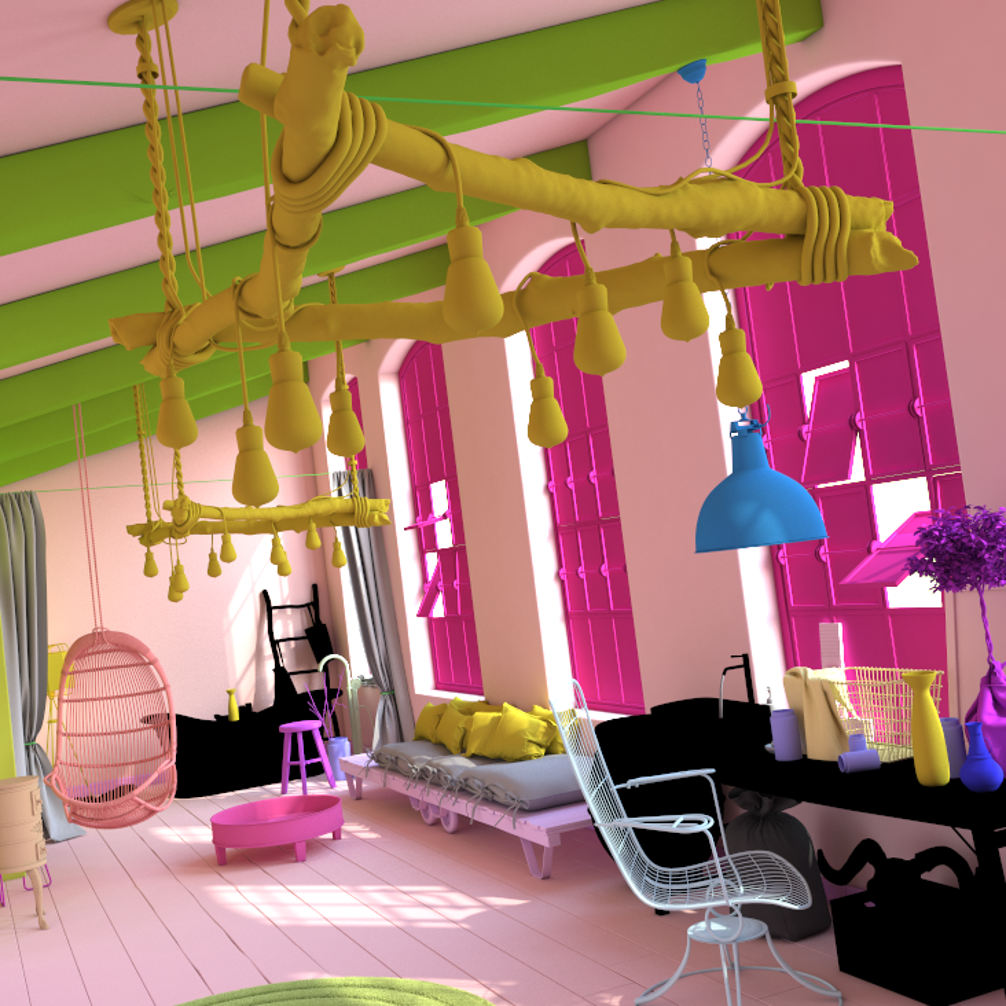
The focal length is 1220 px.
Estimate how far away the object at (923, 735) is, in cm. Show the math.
Edges: (918, 669), (934, 786)
Physical size ≈ 40.9 cm
Size in the image = sqrt((934 - 918)^2 + (786 - 669)^2) = 118 px
Distance from the camera = focal length * physical size / size in the image = 1220 * 40.9 / 118 = 422.9 cm
